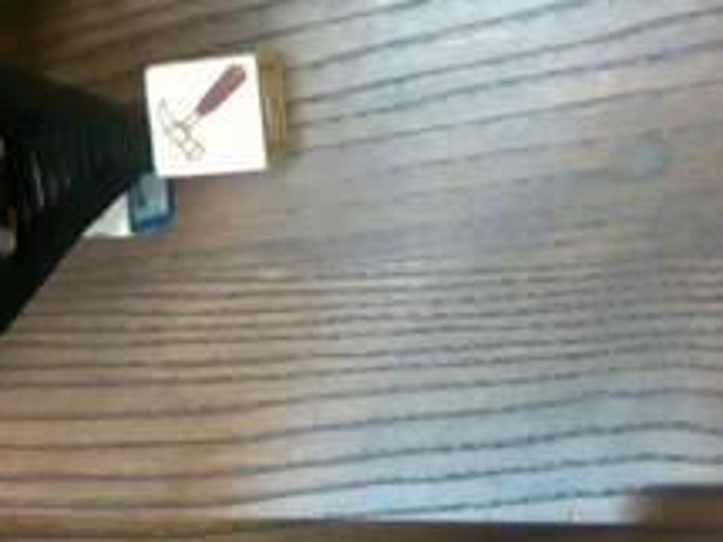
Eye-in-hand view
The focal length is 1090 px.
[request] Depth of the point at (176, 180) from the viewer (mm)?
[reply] From where the picture was taken, the point at (176, 180) is about 318 millimeters away.
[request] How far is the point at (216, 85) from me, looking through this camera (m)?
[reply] Looking through the camera, the point at (216, 85) is about 0.281 meters away.
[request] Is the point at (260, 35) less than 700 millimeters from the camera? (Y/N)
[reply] Y.
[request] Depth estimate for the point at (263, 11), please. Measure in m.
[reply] The point at (263, 11) appears at a camera distance of 0.303 meters.
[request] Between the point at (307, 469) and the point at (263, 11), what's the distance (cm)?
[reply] From the point at (307, 469) to the point at (263, 11) it is 13.5 centimeters.
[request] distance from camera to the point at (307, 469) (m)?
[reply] From where the picture was taken, the point at (307, 469) is about 0.329 meters away.
